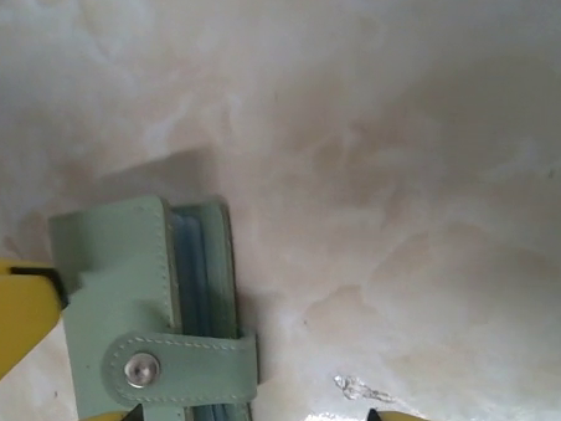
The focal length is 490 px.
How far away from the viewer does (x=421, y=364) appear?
5.10 inches

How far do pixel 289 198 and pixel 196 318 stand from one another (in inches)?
1.98

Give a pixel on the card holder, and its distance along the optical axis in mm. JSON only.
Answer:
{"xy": [138, 307], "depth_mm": 149}

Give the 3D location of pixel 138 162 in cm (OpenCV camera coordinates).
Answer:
(-5.1, -1.7, 17.4)

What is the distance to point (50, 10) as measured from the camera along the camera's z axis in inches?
7.48

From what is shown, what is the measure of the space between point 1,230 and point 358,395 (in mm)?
184

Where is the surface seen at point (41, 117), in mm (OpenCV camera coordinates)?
(-100, -39, 201)

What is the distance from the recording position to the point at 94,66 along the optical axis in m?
0.18

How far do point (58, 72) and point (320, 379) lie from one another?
0.15 m

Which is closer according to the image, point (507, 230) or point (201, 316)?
point (507, 230)

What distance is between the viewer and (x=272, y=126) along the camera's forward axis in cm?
14.5

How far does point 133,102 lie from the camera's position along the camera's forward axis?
173 mm

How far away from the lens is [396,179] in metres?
0.13

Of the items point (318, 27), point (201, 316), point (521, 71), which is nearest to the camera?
point (521, 71)

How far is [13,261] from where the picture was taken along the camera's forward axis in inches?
6.53

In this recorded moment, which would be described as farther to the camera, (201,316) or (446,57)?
(201,316)

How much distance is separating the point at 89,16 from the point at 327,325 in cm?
13.9

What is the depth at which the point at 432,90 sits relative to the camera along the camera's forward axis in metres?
0.12
